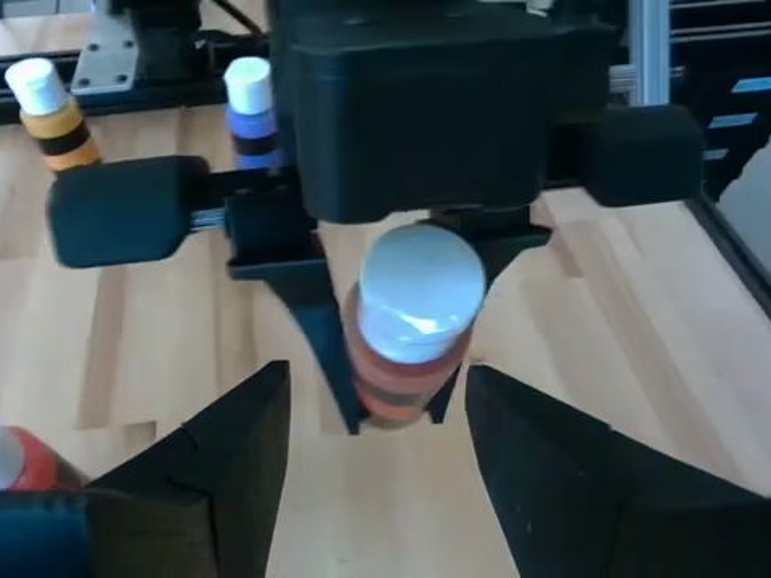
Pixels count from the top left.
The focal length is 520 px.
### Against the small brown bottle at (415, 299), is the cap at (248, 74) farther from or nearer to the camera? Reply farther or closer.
Farther

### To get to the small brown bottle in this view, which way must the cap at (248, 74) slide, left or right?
Right

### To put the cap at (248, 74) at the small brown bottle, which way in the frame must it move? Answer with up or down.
Down

